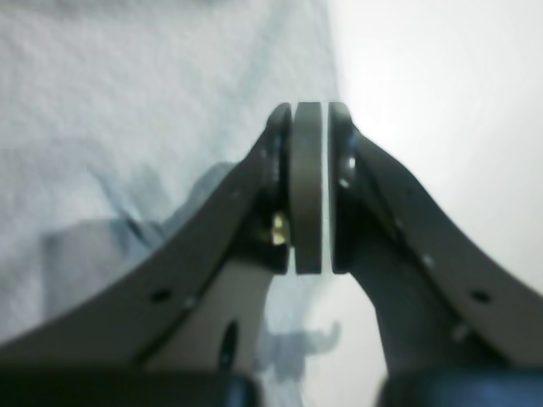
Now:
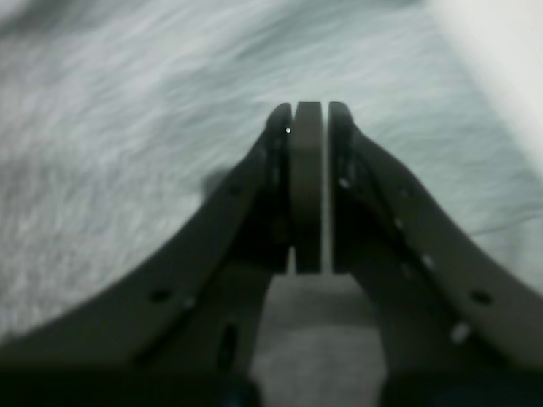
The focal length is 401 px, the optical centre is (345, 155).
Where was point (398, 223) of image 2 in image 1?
on the gripper
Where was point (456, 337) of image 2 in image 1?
on the gripper
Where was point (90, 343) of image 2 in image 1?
on the gripper
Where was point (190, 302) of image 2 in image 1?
on the gripper
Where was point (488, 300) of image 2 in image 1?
on the gripper
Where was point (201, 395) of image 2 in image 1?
on the gripper
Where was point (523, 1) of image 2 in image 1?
out of view
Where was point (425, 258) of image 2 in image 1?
on the gripper
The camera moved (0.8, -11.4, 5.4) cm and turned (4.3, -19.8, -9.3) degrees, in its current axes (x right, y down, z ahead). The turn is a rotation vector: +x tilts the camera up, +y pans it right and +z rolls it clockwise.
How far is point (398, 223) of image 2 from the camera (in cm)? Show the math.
Match in image 1: it moves with the camera, so can't triangulate
Depth by eye ≈ 7.3 cm
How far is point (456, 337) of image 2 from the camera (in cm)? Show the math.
Match in image 1: it moves with the camera, so can't triangulate
Depth by eye ≈ 5.5 cm
